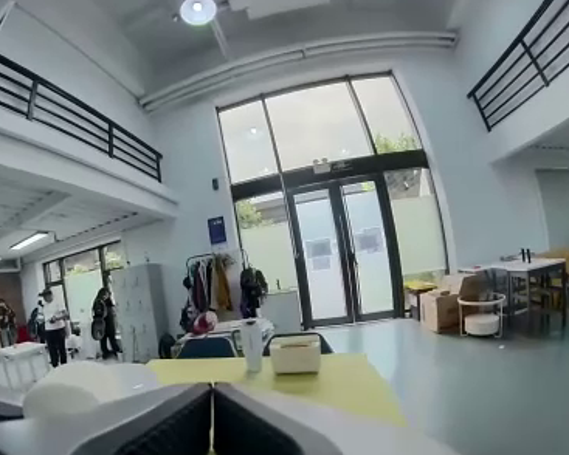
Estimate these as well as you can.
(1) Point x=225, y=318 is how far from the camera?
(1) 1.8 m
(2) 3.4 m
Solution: (2) 3.4 m
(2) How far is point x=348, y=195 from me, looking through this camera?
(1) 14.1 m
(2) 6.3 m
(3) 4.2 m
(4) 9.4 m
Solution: (3) 4.2 m
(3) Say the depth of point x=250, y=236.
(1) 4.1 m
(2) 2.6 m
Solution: (1) 4.1 m
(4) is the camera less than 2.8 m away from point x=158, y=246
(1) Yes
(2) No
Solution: (2) No
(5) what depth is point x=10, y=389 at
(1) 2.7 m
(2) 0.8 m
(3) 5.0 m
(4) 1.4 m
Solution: (4) 1.4 m
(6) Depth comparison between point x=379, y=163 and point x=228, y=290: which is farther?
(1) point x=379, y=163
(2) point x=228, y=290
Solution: (1) point x=379, y=163
